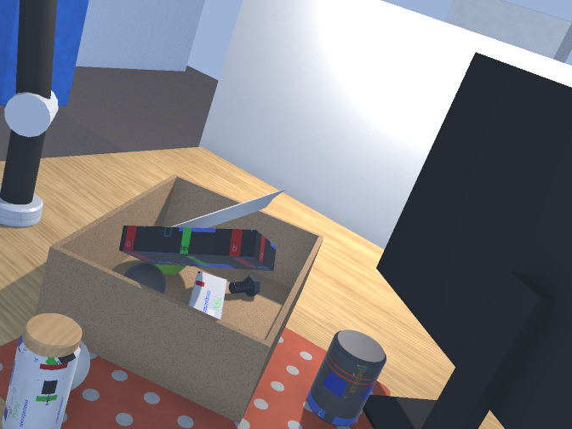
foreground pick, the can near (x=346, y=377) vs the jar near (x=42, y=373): the jar
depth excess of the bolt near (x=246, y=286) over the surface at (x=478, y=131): 14.6 cm
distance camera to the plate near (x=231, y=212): 85.9 cm
